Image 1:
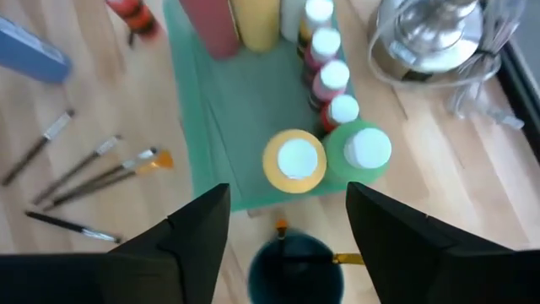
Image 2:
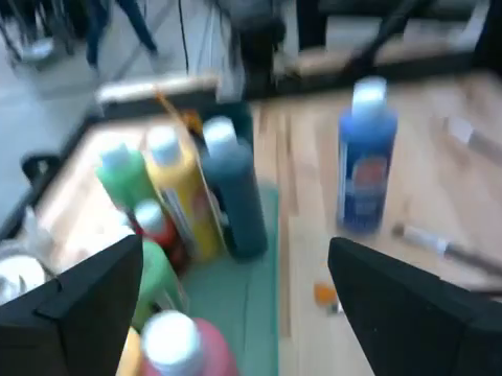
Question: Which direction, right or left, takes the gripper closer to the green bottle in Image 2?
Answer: Left.

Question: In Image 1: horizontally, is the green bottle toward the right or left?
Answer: Right.

